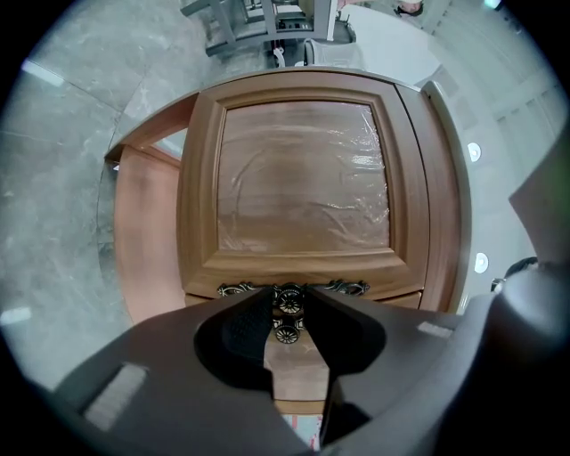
the surface at 189,149 distance from the wooden cabinet door at 303,178 (cm) ... 13.5
nearer the camera, the surface at 267,105 or the surface at 266,321 ... surface at 266,321
the surface at 327,272 distance from viewpoint (cm) ... 11.3
depth of the surface at 189,149 (cm) ... 12.4
the wooden cabinet door at 303,178 distance from viewpoint (cm) ... 11.7
